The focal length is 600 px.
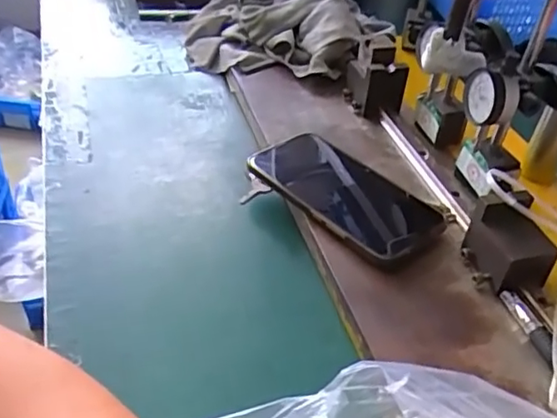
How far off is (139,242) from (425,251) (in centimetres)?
21.8

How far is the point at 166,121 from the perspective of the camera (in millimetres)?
614

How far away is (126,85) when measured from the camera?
672 mm

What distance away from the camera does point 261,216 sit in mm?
503

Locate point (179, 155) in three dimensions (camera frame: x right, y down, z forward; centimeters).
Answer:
(-9.2, -5.0, 56.4)

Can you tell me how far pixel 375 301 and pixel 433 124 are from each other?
227 mm

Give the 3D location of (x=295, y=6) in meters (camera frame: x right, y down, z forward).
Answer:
(0.019, -0.225, 0.676)

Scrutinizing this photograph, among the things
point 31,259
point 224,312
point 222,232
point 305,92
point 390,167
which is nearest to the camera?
point 224,312

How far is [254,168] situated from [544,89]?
233mm

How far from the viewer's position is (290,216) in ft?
1.63

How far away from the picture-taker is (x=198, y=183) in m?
0.53

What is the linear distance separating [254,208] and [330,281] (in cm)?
11.1

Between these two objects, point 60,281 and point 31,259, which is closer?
point 60,281

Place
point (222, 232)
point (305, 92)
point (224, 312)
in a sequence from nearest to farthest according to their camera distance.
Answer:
point (224, 312) < point (222, 232) < point (305, 92)

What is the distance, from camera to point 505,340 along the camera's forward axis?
0.38 meters

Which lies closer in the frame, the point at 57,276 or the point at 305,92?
the point at 57,276

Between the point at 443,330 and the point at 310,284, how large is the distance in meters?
0.11

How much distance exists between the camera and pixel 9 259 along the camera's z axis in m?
1.32

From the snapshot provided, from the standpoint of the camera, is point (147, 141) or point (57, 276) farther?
point (147, 141)

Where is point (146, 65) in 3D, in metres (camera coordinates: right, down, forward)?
(-0.151, -0.164, 0.704)

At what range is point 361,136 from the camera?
22.04 inches

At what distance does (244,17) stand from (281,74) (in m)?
0.10

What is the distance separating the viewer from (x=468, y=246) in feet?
1.42
